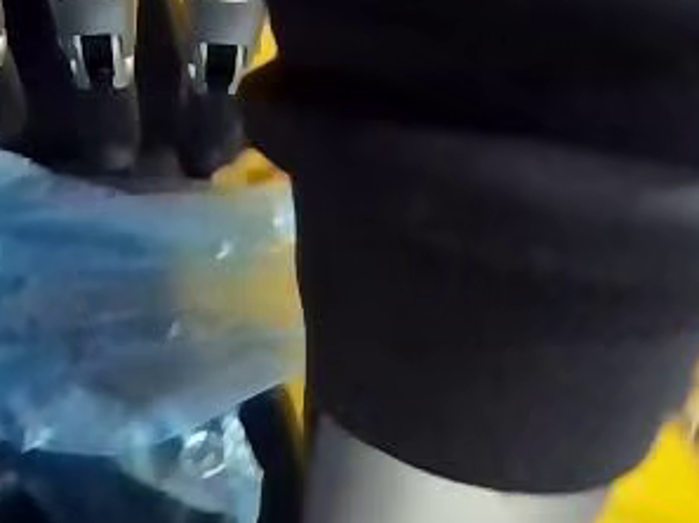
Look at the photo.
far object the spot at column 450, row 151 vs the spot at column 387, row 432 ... the spot at column 387, row 432
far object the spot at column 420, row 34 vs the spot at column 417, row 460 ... the spot at column 417, row 460
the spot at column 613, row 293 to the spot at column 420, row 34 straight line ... 1.1 in
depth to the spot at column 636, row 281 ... 2.5 in
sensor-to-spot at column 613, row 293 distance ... 2.6 in
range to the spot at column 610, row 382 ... 3.1 in
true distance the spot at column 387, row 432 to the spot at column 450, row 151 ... 1.5 in
